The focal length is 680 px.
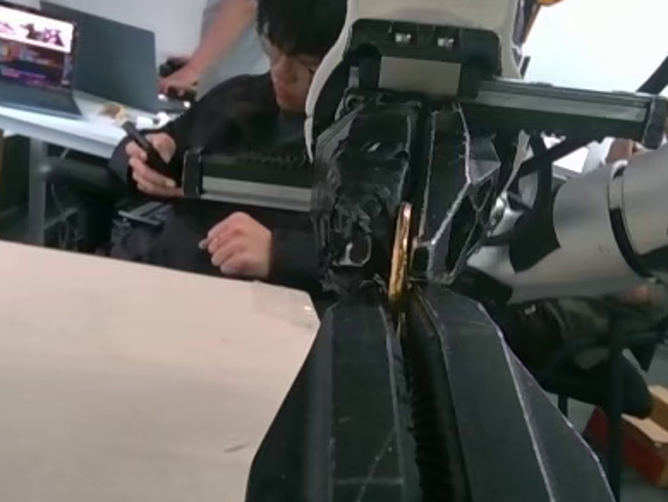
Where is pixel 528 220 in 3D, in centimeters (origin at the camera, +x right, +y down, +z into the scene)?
(9.9, -1.5, 34.8)

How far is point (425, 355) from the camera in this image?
7.6 centimetres

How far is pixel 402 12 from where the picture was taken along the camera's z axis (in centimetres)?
16.8

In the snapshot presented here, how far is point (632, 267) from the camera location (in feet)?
1.076

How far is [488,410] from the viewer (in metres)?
0.066

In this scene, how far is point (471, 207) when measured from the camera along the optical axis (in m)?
0.134

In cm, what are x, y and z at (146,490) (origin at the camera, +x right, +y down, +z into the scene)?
(-10.1, 13.0, 36.0)

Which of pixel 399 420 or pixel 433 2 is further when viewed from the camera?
pixel 433 2

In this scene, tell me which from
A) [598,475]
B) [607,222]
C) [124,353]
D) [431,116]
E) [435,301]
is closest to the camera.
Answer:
[598,475]

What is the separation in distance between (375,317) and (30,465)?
34.1 cm

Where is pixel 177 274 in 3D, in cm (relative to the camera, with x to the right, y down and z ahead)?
(-16.4, 2.5, 70.4)

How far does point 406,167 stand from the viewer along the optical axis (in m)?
0.124

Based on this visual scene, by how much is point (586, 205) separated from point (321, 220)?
252mm

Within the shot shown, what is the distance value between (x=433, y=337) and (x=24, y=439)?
0.366m

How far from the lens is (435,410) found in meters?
0.068

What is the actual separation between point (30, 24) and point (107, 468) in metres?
1.289

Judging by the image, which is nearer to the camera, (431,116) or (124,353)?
(431,116)

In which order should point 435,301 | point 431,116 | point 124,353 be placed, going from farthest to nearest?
1. point 124,353
2. point 431,116
3. point 435,301

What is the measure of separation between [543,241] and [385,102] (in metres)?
0.214

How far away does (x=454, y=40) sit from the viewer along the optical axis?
0.538ft

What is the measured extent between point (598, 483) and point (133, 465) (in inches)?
14.24

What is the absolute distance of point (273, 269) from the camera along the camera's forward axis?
0.867 meters

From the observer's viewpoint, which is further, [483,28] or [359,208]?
[483,28]
